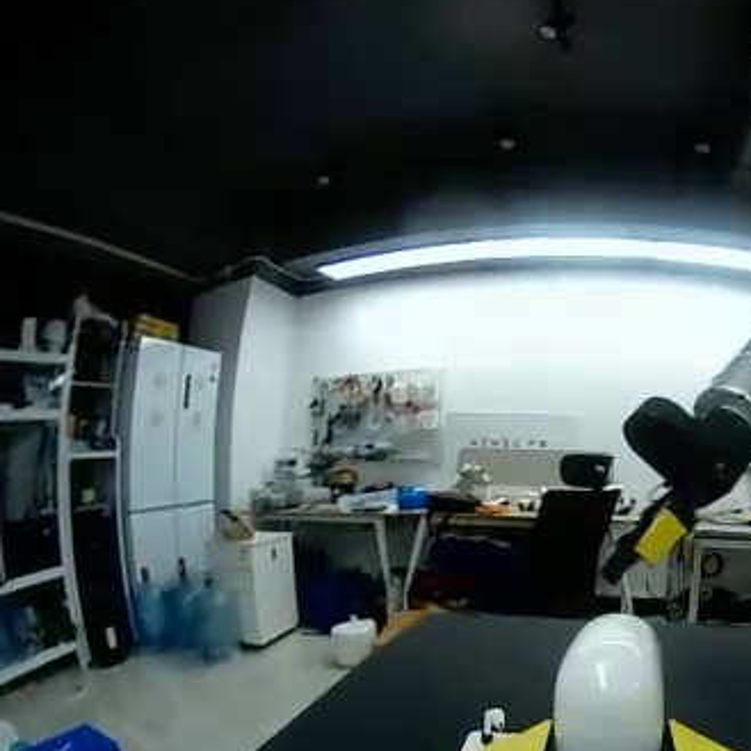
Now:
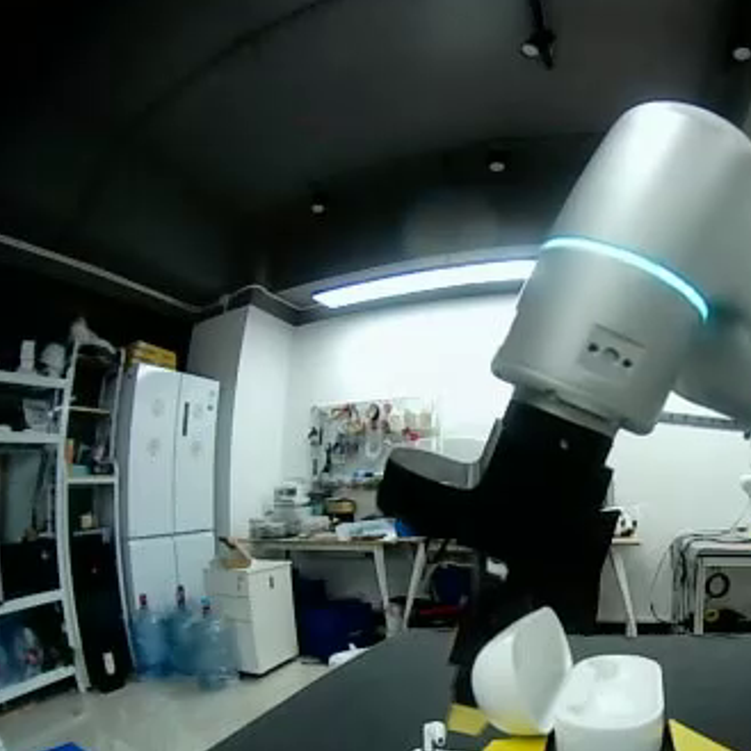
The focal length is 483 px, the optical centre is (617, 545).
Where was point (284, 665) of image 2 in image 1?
[285, 635]
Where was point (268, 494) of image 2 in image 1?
[268, 465]
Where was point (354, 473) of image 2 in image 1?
[356, 445]
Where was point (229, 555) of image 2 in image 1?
[231, 528]
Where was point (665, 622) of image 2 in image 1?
[659, 598]
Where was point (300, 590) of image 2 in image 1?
[301, 560]
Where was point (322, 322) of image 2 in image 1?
[326, 294]
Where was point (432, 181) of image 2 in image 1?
[441, 156]
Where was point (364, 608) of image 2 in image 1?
[364, 578]
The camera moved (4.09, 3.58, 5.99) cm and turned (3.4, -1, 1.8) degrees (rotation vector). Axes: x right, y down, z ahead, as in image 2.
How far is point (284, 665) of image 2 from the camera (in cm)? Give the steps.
Same point in image 1: (285, 635)
Lens distortion: too large to triangulate
Depth ≈ 231.1 cm
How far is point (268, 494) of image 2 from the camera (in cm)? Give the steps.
Same point in image 1: (268, 465)
Lens distortion: too large to triangulate
Depth ≈ 298.8 cm
